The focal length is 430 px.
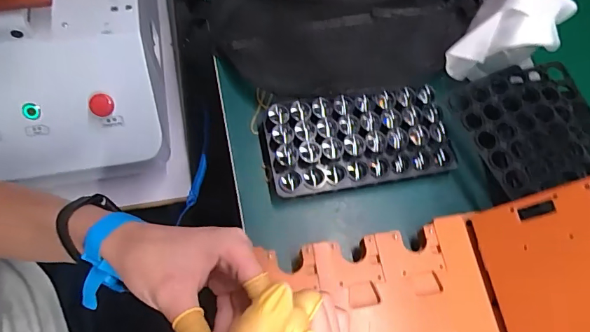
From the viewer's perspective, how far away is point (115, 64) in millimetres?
539

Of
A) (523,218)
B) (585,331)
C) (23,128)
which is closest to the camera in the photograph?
(585,331)

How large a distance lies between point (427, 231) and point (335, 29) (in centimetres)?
24.7

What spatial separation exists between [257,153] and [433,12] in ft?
0.86

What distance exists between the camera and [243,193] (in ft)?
1.49

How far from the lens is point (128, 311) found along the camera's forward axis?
0.58m

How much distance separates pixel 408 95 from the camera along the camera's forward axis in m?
0.47

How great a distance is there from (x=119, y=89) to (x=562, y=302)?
53.2 cm

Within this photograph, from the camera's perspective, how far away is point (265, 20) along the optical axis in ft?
1.64

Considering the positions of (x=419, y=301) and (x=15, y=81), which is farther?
(x=15, y=81)

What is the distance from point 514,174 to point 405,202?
0.11 m

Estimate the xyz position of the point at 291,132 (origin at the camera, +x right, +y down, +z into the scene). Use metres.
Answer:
(-0.004, -0.035, 0.434)

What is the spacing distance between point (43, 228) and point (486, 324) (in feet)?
1.38

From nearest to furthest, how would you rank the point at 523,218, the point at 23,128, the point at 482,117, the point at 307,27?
the point at 523,218 < the point at 482,117 < the point at 307,27 < the point at 23,128

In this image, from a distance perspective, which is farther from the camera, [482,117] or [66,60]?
[66,60]

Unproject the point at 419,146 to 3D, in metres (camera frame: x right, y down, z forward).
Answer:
(0.132, -0.021, 0.451)

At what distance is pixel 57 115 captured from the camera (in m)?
0.55

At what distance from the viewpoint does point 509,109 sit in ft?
1.45

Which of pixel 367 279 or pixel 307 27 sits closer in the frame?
pixel 367 279

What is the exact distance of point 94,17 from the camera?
535mm

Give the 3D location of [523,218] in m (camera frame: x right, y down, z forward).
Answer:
(0.199, 0.046, 0.372)

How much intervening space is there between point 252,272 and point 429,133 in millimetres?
260

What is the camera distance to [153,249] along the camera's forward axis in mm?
293
